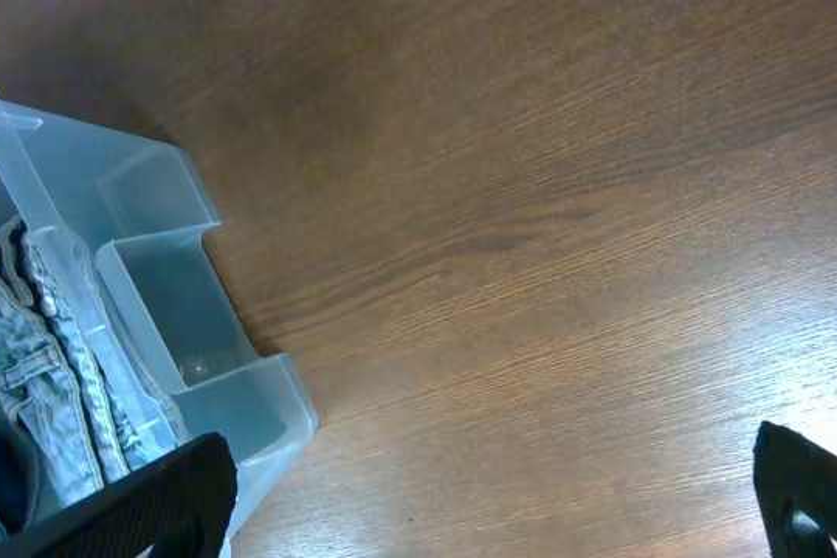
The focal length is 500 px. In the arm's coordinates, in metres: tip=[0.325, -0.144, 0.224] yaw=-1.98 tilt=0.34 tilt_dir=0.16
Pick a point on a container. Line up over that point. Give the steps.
Container: pixel (103, 183)
Going straight down, the gripper lands at: (543, 280)
Offset right in the picture ~ -0.315 m
Offset up in the picture ~ 0.064 m
Picture right, in the arm's axes = (cos(yaw), sin(yaw)) = (cos(-1.98), sin(-1.98)) = (-0.398, -0.917)
Picture up, in the arm's axes = (-sin(yaw), cos(yaw)) = (0.917, -0.398)
Move = offset right * picture right + offset up * picture up = -0.315 * (-0.398, -0.917) + 0.064 * (0.917, -0.398) = (0.184, 0.263) m
New position = tip + move = (0.325, -0.144) + (0.184, 0.263) = (0.509, 0.119) m
Distance to move = sqrt(0.184**2 + 0.263**2) = 0.321 m
Lined up before the move (within 0.02 m)? 0.321 >= 0.02, so no
